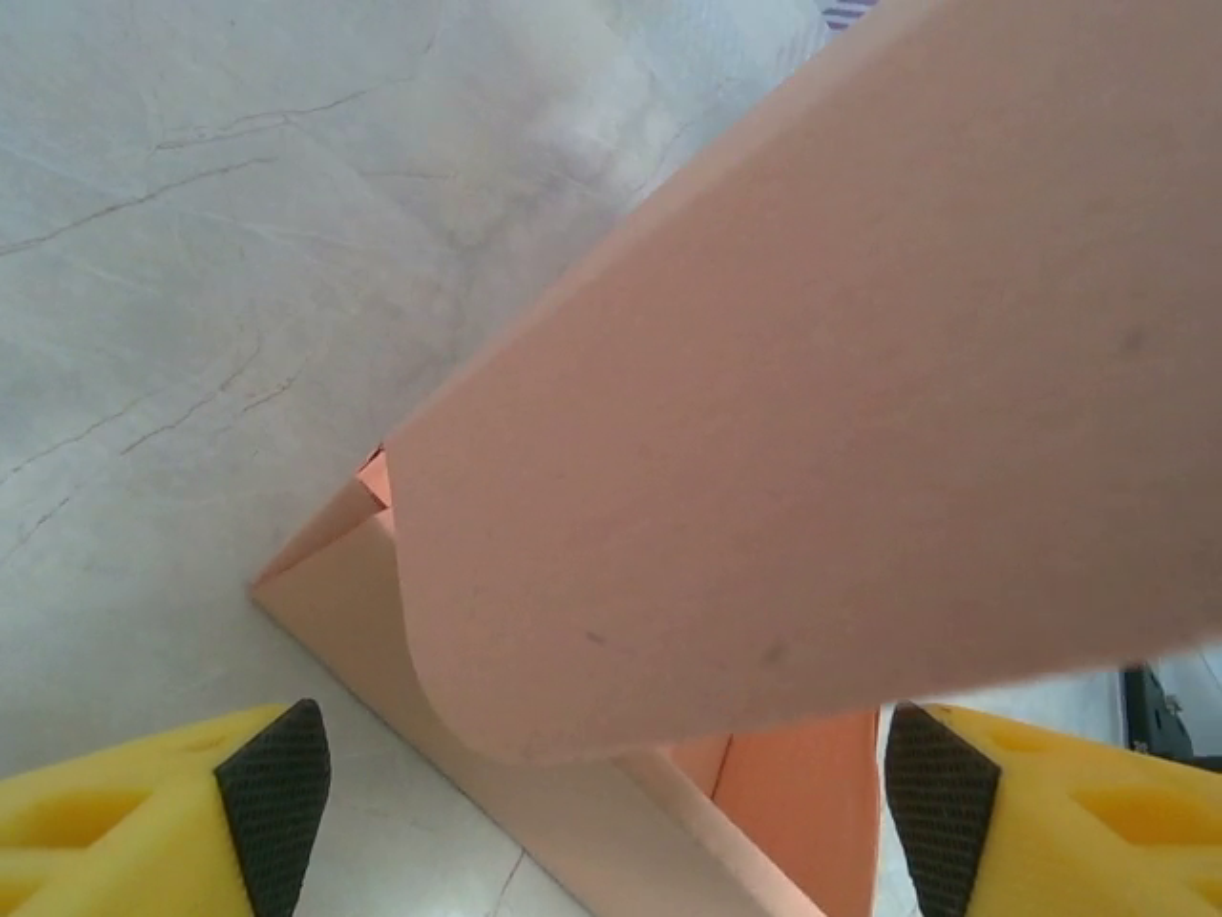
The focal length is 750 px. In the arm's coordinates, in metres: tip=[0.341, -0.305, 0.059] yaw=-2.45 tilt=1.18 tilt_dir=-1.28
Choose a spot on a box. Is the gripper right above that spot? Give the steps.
Box: pixel (663, 831)
Spot straight below the gripper: (445, 781)
Gap right in the image ~ 0.018 m
Gap up in the image ~ -0.008 m
Image right, in the arm's axes = (cos(yaw), sin(yaw)) = (cos(-2.45), sin(-2.45)) = (-0.770, -0.638)
Image up, in the arm's axes = (-sin(yaw), cos(yaw)) = (0.638, -0.770)
Move = gap right * image right + gap up * image up = 0.018 * (-0.770, -0.638) + (-0.008) * (0.638, -0.770) = (-0.019, -0.005) m
New position = tip + move = (0.341, -0.305) + (-0.019, -0.005) = (0.322, -0.310) m
Length of the move = sqrt((-0.019)**2 + (-0.005)**2) = 0.01965 m
Lined up (within 0.02 m)? 0.01965 < 0.02, so yes
